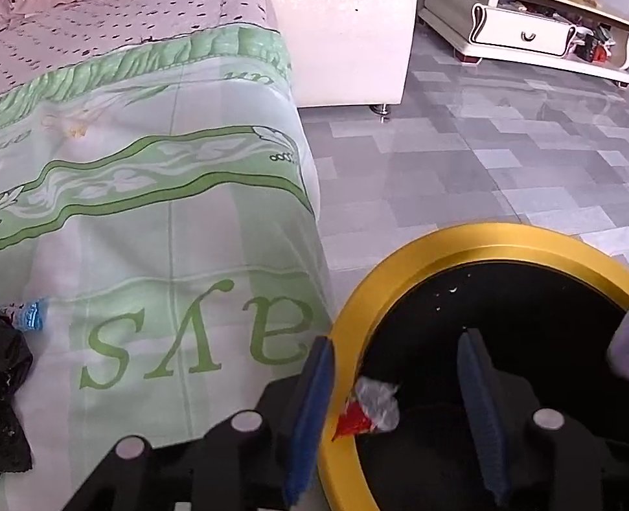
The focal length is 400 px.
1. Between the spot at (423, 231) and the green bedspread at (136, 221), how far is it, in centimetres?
75.9 cm
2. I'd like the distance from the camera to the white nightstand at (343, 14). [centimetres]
99.1 cm
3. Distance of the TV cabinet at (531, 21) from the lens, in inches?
57.8 in
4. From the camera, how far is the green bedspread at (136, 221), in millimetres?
299 mm
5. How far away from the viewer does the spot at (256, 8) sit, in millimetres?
731 mm
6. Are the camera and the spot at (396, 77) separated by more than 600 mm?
yes
